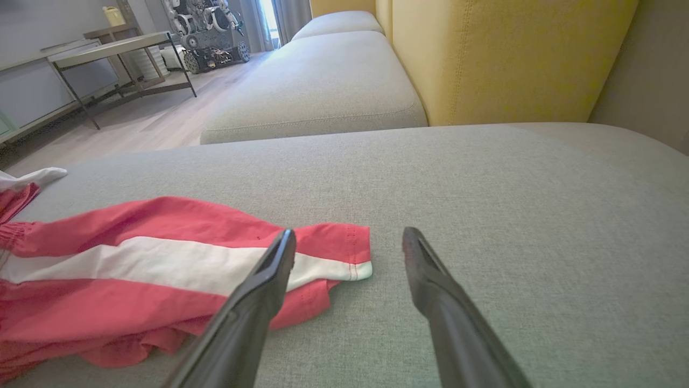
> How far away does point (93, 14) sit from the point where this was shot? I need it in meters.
2.411 m
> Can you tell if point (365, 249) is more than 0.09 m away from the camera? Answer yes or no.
yes
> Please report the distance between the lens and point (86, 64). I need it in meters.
2.005 m
